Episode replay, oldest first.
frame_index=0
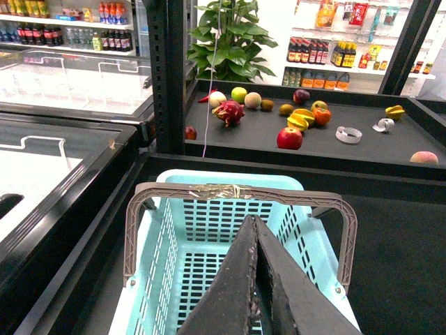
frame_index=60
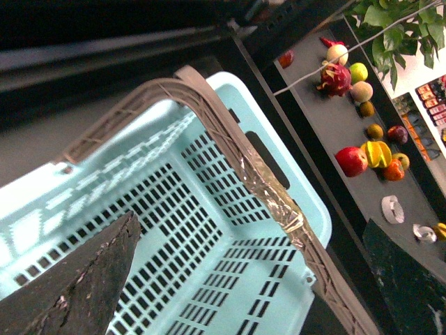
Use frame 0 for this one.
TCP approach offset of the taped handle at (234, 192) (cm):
20.2
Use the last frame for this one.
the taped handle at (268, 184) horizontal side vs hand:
right
